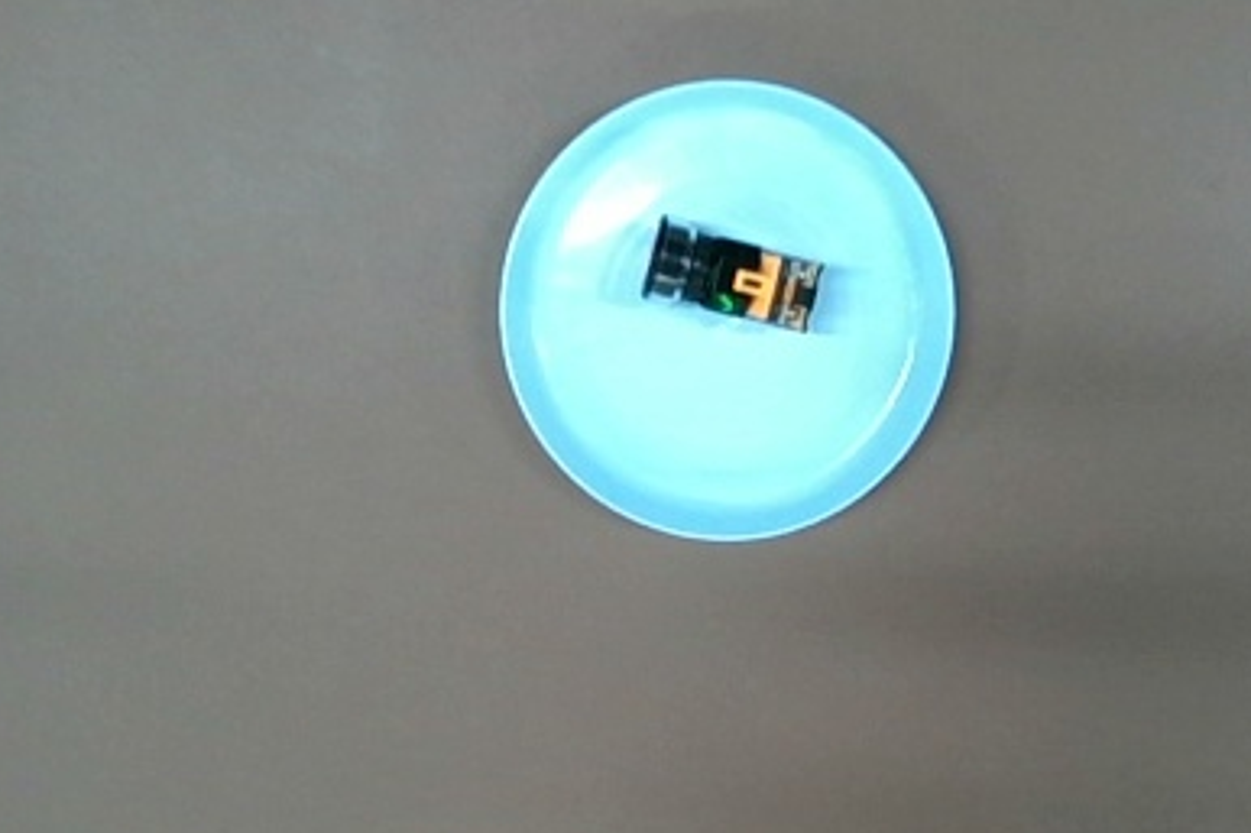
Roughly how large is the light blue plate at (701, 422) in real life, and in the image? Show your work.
Real size ≈ 18.6 cm
Opposite edges: (727, 82), (727, 539)
Size in pixels = 539 - 82 = 457 px
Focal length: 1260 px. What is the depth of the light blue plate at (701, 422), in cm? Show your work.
Depth = focal length · real size / size in pixels = 1260 · 18.6 / 457 = 51.3 cm
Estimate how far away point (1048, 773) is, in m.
0.57
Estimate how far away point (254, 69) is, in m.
0.51
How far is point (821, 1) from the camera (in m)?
0.50
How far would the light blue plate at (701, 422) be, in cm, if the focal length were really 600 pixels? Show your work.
Depth = focal length · real size / size in pixels = 600 · 18.6 / 457 = 24.4 cm
